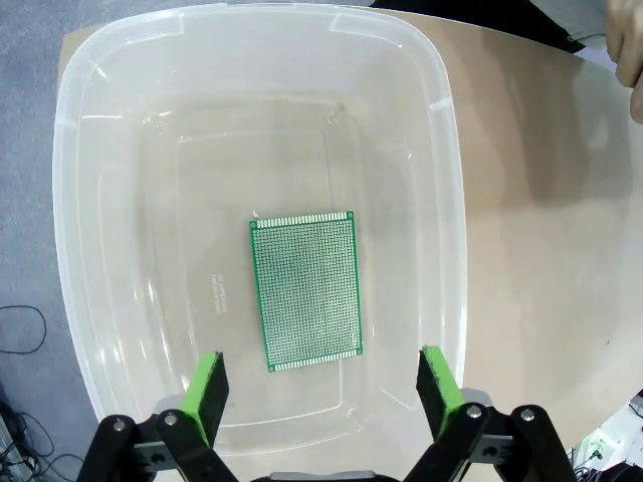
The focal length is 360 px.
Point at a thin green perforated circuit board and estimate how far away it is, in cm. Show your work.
Position in the image: (305, 290)
Edge pixels: (301, 216), (314, 365)
Span in the image = √((314 − 301)² + (365 − 216)²) = 150 px
Real span ≈ 12.0 cm
Depth = focal length × real span ÷ span in the image = 360 × 12.0 ÷ 150 = 28.8 cm
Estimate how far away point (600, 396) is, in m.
0.43
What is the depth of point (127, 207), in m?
0.23
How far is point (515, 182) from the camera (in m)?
0.32
